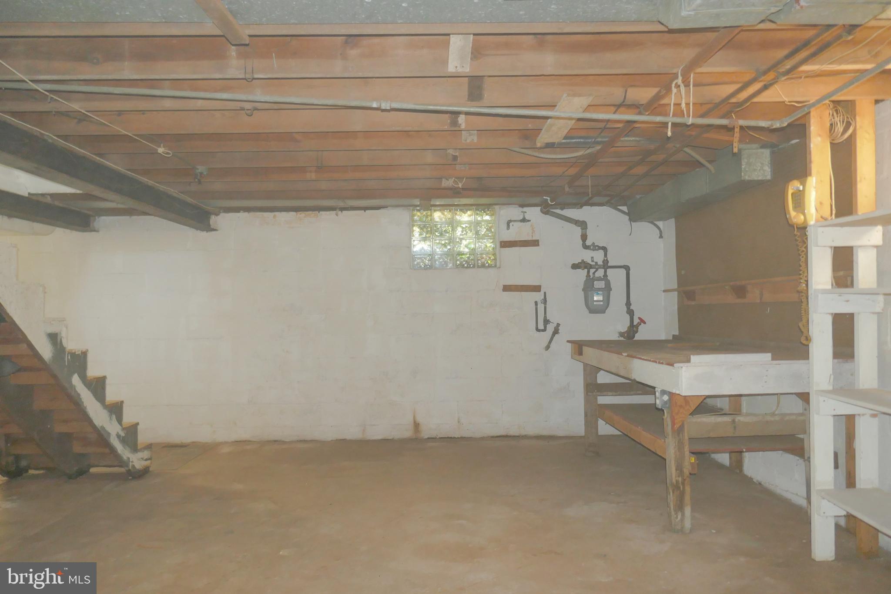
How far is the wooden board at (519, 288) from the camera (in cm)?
586.8
